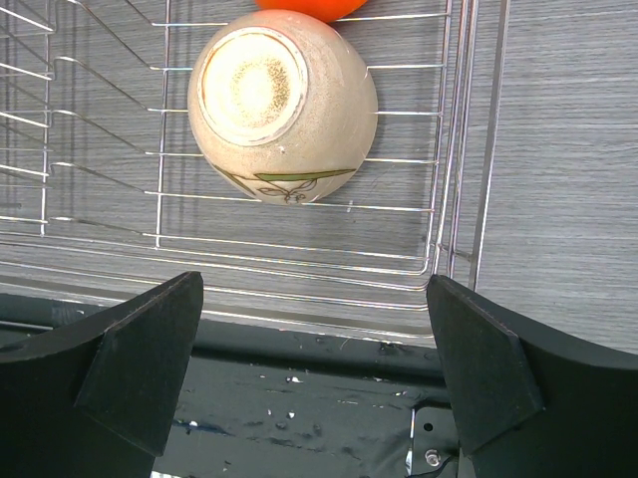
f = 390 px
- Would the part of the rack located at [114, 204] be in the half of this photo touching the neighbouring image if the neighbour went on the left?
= yes
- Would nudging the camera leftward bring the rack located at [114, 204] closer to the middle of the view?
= yes
